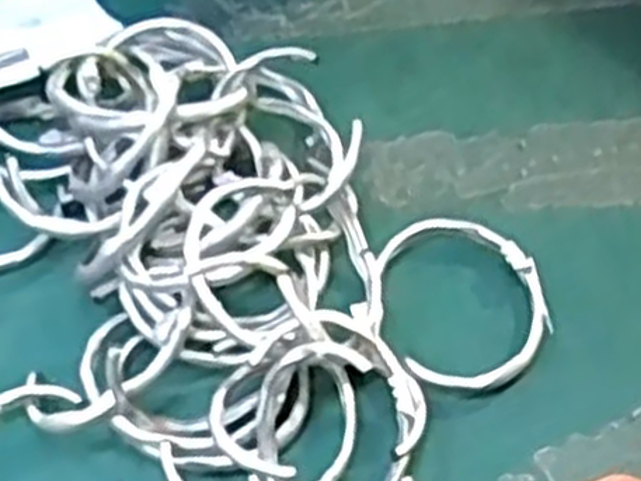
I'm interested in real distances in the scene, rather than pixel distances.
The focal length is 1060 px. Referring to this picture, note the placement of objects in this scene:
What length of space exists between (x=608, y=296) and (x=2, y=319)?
0.213m

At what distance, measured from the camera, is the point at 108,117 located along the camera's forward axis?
39.1 cm

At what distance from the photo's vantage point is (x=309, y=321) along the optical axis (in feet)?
1.066

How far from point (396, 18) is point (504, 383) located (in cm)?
17.6

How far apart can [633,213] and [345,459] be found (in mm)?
141

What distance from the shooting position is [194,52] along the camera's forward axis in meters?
0.418

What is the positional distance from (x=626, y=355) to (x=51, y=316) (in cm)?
20.1

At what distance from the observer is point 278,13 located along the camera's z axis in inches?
18.17

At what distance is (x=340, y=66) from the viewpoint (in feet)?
1.417

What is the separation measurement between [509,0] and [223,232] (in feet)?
0.564

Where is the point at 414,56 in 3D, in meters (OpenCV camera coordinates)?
(0.039, -0.074, 0.433)

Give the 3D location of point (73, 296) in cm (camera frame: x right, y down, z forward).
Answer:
(-8.6, 2.0, 39.1)

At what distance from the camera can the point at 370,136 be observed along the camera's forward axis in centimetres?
41.4

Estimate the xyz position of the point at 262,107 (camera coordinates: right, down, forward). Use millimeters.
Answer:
(-21, -50, 410)

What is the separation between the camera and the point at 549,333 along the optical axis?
355 mm

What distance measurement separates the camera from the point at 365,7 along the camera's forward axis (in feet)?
1.491

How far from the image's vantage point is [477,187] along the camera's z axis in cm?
39.5

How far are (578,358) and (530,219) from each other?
60 mm
